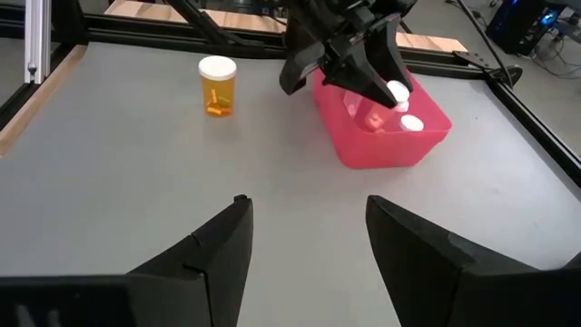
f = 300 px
- the white cap located at column 216, row 66 offset above or below gripper aim (wrist camera): up by 37 mm
- the white cap located at column 216, row 66 side relative to gripper (left/right): left
- the white cap located at column 216, row 66 along-axis distance ahead of gripper: 278 mm
